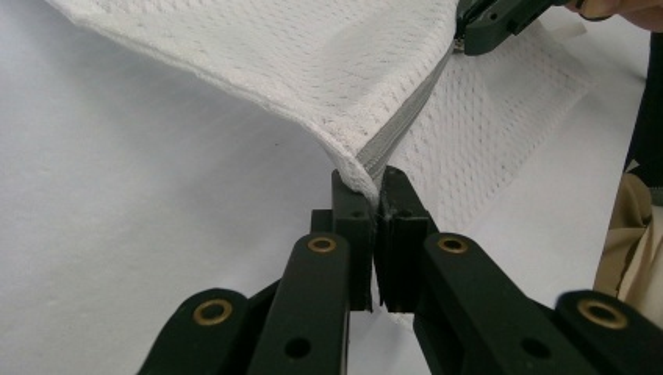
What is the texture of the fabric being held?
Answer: It has a mesh-like texture with rows of small dimples or holes.
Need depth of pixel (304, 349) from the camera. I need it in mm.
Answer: It's about 51 mm away.
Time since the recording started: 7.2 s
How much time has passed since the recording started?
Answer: 7.2 seconds have passed since the recording started.
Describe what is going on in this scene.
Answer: Two dark grippers are holding a piece of pale fabric over a plain, light surface. The nearer one pinches a corner of the fabric between its jaws, while the other holds it near the top right. Part of a hand shows at the top right edge.
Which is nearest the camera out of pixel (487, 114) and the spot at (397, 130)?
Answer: The spot at (397, 130) is in front.
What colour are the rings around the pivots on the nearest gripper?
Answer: Brassy gold
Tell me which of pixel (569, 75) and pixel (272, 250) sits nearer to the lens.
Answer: Pixel (272, 250) is closest.
